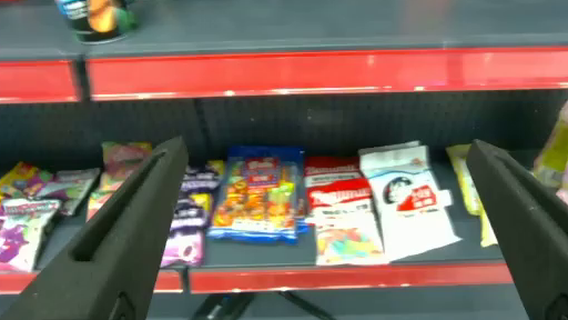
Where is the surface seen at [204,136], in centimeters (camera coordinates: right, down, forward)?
(-17.2, -5.1, 80.7)

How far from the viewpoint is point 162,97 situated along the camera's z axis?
1.212 feet

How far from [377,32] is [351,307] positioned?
2.631 ft

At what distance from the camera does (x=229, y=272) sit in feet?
2.105

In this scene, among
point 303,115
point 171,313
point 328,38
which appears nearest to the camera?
point 328,38

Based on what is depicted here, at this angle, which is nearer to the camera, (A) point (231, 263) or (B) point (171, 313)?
(A) point (231, 263)

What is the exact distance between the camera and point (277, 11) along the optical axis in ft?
1.397

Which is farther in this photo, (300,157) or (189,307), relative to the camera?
(189,307)

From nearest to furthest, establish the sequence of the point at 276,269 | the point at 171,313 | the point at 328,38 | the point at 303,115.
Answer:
the point at 328,38 < the point at 276,269 < the point at 303,115 < the point at 171,313

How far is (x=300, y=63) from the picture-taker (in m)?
0.352

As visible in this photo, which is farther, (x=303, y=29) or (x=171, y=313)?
(x=171, y=313)

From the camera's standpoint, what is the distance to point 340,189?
70.0 cm

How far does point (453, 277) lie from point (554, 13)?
45.0cm

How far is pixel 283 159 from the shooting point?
0.783 m

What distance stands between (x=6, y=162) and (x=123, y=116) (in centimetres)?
34.4

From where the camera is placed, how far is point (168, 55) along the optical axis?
0.359 meters

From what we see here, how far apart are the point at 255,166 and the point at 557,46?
1.791ft

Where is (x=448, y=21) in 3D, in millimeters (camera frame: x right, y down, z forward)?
(175, -146, 378)

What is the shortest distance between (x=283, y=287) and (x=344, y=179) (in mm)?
238

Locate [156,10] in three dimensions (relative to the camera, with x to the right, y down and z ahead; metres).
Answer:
(-0.152, -0.179, 0.447)

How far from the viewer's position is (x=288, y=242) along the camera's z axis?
0.660 meters

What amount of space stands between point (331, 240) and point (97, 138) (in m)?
0.569

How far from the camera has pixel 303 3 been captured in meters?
0.441
